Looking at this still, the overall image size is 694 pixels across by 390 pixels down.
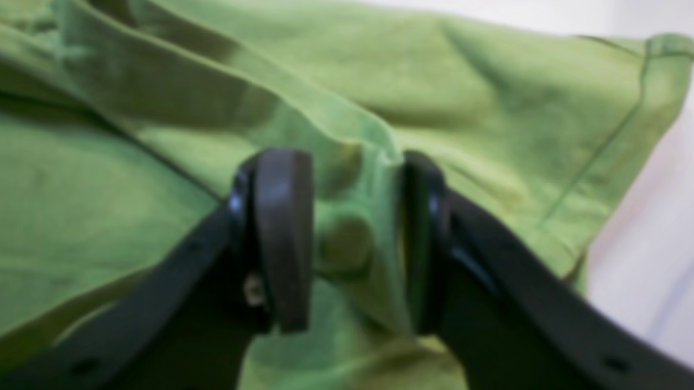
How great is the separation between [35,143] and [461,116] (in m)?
0.14

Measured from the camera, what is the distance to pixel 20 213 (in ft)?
0.42

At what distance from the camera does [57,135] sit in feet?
0.44

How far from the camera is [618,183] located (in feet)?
0.50

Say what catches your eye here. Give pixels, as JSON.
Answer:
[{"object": "sleeve hem", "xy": [662, 48]}]

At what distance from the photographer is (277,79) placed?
0.14m

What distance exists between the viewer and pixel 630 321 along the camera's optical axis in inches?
6.73

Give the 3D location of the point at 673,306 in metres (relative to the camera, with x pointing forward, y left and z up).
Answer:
(0.175, -0.136, -0.046)

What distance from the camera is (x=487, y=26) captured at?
6.03 inches

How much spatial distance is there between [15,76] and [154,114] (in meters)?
0.04

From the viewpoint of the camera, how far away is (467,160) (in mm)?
152

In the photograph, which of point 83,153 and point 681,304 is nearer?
point 83,153

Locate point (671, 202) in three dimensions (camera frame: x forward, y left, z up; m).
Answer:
(0.180, -0.138, -0.003)

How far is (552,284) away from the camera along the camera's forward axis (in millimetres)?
69

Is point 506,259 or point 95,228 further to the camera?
point 95,228

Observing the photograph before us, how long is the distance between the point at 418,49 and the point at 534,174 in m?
0.06

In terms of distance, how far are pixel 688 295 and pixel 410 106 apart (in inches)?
5.71

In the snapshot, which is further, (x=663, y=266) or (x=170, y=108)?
(x=663, y=266)
